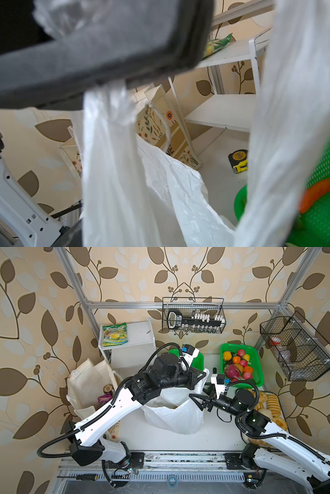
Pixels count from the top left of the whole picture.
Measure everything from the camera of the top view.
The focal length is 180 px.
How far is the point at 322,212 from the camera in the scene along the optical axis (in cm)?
36.8

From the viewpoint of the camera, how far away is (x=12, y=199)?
328mm

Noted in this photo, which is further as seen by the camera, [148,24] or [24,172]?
[24,172]

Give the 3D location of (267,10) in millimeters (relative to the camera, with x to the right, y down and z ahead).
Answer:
(313, -325, 541)

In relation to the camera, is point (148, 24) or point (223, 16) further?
point (223, 16)

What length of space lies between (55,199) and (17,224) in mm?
383

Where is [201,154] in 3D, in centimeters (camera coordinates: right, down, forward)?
(14.5, 11.6, 69.9)

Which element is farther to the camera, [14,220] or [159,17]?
[14,220]

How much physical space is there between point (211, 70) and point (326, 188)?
591 millimetres

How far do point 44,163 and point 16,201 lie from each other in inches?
13.32

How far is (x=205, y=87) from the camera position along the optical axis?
860mm

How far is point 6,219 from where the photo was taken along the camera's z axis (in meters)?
0.321

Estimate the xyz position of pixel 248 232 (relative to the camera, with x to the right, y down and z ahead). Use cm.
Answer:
(3.0, 3.7, 6.3)

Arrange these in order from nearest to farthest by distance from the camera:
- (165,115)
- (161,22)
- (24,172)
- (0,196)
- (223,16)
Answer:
(161,22) < (0,196) < (165,115) < (24,172) < (223,16)

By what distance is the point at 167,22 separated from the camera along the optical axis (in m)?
0.037

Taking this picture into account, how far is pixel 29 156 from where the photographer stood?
612 millimetres

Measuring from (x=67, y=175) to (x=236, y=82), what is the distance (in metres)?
0.779

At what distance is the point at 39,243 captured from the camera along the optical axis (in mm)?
345

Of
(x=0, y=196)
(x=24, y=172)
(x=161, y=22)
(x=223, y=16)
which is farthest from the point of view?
(x=223, y=16)

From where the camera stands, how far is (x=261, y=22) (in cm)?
57.6

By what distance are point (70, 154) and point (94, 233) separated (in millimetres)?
419

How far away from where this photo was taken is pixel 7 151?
1.915 ft

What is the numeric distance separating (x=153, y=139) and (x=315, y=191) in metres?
0.404
